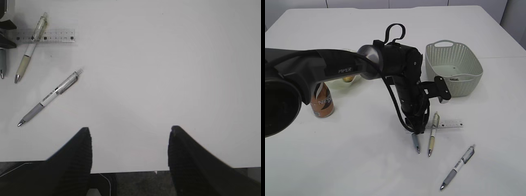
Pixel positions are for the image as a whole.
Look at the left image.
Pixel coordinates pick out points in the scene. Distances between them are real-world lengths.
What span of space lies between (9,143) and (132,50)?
0.285 m

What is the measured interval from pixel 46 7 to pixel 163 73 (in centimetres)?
26.8

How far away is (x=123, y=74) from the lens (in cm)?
39.2

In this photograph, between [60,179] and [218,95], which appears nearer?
[60,179]

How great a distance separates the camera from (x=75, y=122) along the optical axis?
37.1cm

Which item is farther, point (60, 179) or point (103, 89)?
point (103, 89)

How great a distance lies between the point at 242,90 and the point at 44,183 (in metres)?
0.418

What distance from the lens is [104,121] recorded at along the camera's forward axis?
1.231ft

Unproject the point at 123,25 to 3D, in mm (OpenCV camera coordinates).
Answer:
(-15, -133, 409)

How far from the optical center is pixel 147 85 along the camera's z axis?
391 mm

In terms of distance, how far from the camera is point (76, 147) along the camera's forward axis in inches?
3.61

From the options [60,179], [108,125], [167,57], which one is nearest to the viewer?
[60,179]

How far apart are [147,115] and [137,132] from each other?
0.037m

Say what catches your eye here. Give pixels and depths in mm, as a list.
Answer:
- ruler (53, 35): 396 mm
- grey pen (48, 98): 366 mm

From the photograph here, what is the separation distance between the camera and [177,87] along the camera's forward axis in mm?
394

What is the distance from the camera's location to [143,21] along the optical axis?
41.3cm

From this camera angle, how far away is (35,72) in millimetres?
382

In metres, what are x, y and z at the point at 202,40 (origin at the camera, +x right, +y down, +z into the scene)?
(0.147, -0.102, 0.414)
